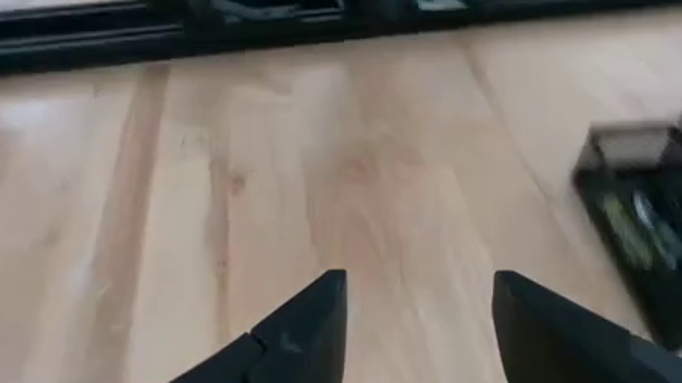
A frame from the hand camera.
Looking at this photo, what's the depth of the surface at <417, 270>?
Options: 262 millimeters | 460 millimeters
262 millimeters
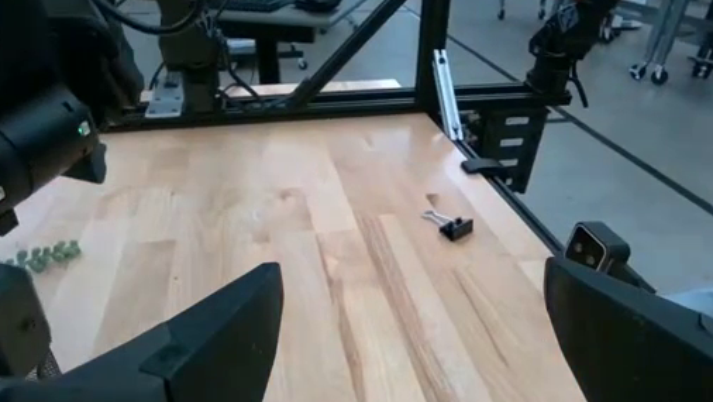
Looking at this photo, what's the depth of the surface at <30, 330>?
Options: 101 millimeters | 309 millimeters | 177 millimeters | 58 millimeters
177 millimeters
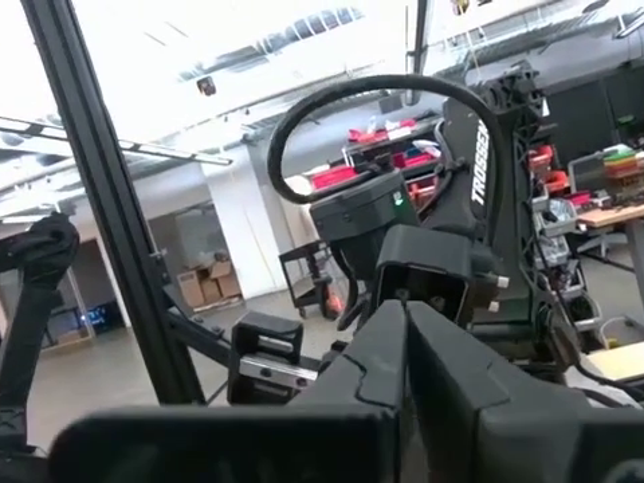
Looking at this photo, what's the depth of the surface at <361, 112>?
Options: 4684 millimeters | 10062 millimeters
4684 millimeters
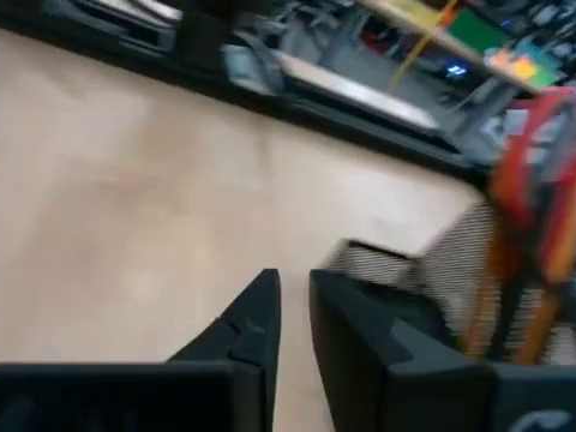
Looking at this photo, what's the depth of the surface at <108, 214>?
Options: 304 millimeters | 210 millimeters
210 millimeters
